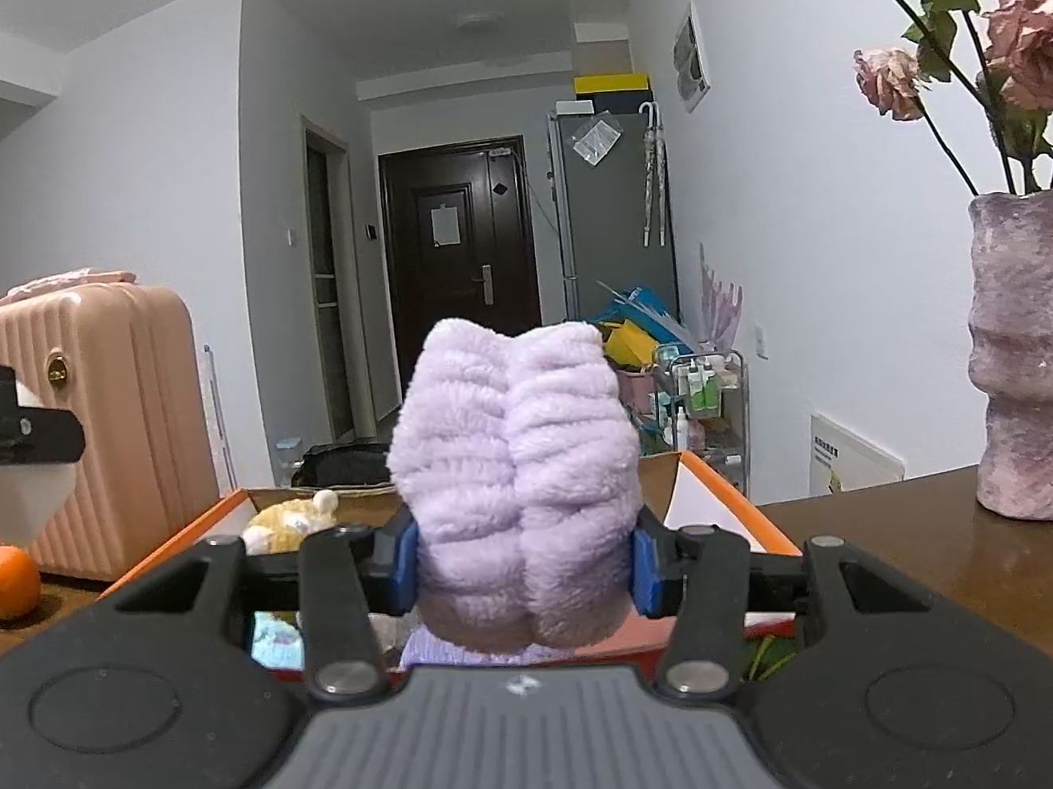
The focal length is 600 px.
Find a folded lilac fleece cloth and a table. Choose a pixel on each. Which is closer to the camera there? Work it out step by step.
Folded lilac fleece cloth: at (516, 490), depth ≈ 11.7 cm
Table: at (925, 546), depth ≈ 32.9 cm
Depths: 11.7 < 32.9
Answer: folded lilac fleece cloth
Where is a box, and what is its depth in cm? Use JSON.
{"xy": [717, 498], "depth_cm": 33.0}
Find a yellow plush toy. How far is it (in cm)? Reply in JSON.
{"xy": [288, 518], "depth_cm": 28.9}
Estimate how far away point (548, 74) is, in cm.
421.7
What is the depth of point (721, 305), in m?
2.096
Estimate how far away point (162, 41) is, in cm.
233.7
